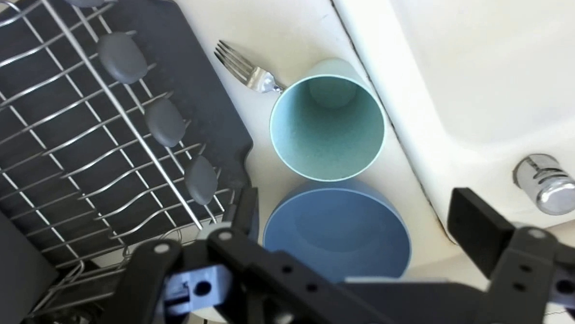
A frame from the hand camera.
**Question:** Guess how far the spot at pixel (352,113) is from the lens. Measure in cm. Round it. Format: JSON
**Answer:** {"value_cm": 36}

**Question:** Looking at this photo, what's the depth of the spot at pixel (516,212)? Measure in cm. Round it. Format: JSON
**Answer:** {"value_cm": 42}

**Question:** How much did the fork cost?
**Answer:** The photo can't show that.

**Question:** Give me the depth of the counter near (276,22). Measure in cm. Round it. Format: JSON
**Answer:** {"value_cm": 36}

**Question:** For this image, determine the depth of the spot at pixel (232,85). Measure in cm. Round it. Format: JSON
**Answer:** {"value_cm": 40}

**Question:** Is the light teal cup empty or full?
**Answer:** The light teal cup is empty.

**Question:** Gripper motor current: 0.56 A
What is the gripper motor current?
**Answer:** 0.56 A

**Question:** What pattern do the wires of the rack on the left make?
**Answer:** The metal wires cross each other to make an open grid.

